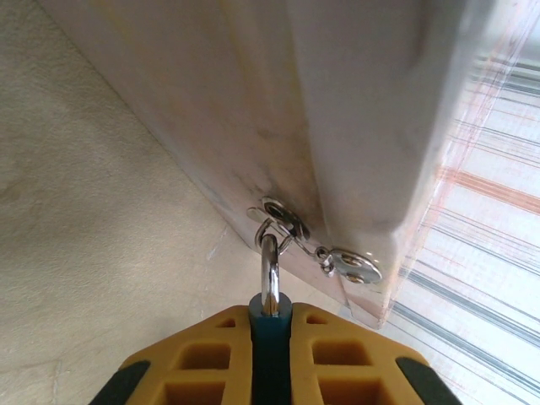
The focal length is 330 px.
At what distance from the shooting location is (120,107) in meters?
0.095

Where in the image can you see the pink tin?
[337,110]

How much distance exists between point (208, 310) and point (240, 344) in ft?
0.436

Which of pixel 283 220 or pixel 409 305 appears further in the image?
pixel 409 305

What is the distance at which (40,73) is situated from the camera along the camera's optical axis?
76mm

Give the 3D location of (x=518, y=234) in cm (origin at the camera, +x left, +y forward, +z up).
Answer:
(-47.6, 61.4, -6.5)

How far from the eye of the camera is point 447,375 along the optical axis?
601 millimetres

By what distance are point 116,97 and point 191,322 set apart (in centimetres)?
13.4

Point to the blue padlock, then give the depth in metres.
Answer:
(270, 333), 0.075 metres

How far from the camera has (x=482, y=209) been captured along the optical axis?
64.6 cm

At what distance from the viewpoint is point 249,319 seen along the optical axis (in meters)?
0.082

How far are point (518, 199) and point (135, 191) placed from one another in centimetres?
74.0

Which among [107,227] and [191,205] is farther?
[191,205]

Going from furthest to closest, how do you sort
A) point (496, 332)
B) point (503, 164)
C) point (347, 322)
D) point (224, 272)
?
point (503, 164) > point (496, 332) > point (224, 272) > point (347, 322)

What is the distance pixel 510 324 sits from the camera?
586mm

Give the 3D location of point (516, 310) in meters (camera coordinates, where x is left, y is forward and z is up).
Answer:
(-0.452, 0.587, -0.199)

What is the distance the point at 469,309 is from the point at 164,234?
0.668 m

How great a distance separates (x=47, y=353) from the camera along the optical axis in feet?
0.367

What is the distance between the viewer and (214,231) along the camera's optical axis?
164mm
